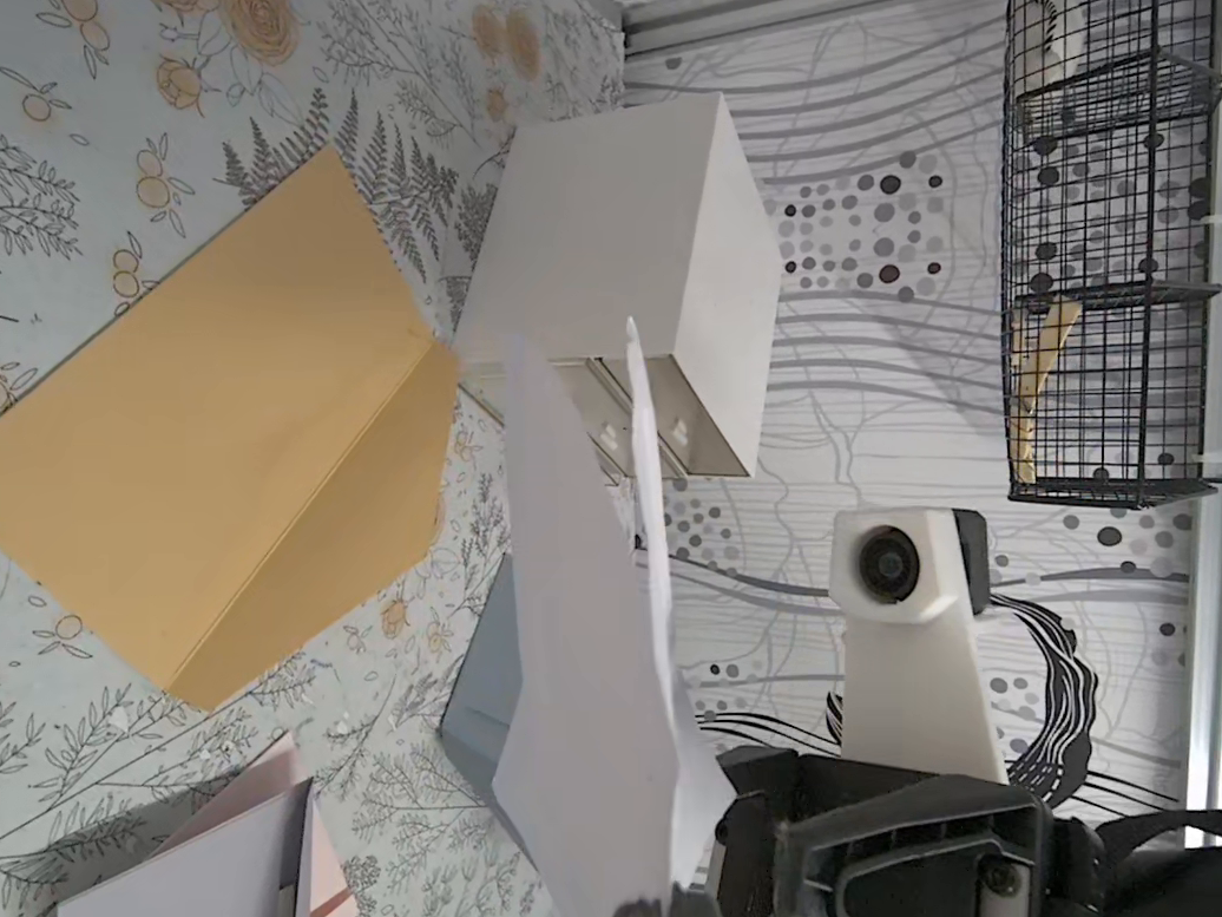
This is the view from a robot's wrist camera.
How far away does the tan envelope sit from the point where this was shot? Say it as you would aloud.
Thirty-four centimetres.
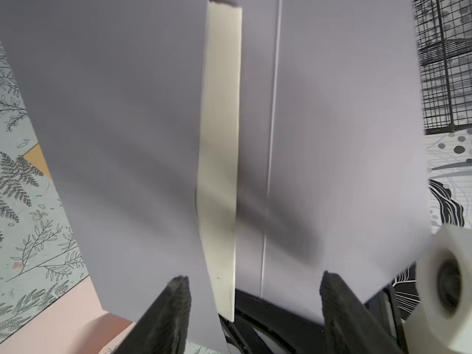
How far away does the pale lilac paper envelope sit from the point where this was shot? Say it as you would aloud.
Nine centimetres.
